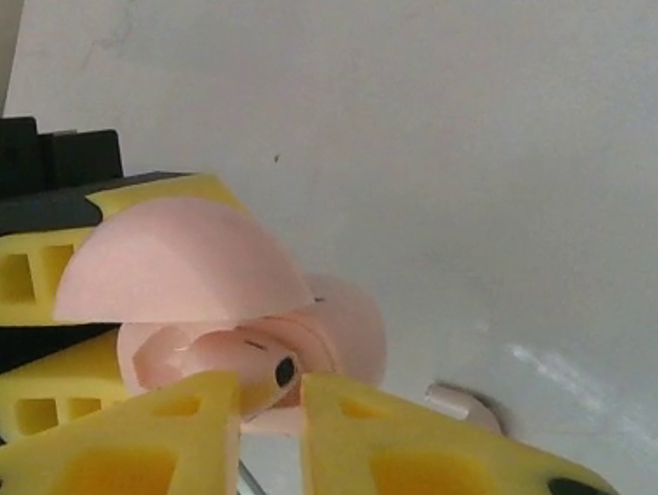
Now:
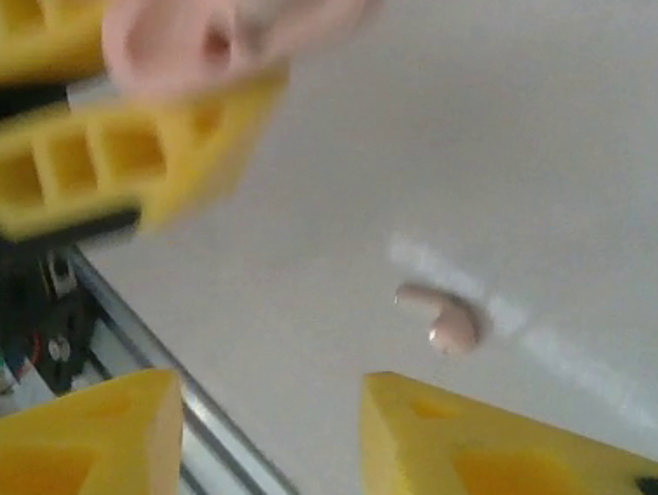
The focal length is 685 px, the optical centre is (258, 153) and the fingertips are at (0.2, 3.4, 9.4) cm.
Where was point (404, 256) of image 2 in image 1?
[433, 360]
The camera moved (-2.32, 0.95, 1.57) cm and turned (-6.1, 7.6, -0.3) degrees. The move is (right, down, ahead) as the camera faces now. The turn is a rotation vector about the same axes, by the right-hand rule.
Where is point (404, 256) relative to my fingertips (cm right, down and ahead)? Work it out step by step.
Same point in image 1: (433, 360)
Lens distortion: small
With the camera's turn undone = (433, 360) rotated by (6.1, -7.6, 0.3) degrees = (335, 279)
Shift in x = 335 − 404 = -69 px
Pixels from centre = 335 − 258 = 77 px
Depth = (focal length × move right − pixels from centre × move ahead) / shift = (685 × (-2.32) − 77 × 1.57) / (-69) = (-1589.2 − 120.89) / (-69) = -1710.09 / (-69) = 24.8 cm
Right of the camera = (x − centre x) × depth / focal length = (404 − 258) × 24.8 / 685 = 5.3 cm
Down from the camera = (y − centre y) × depth / focal length = (256 − 153) × 24.8 / 685 = 3.7 cm
From the fingertips = (right, down, depth) − fingertips = (5.3, 3.7, 24.8) − (0.2, 3.4, 9.4) = (5.1, 0.3, 15.4) cm
Between the fingers? no
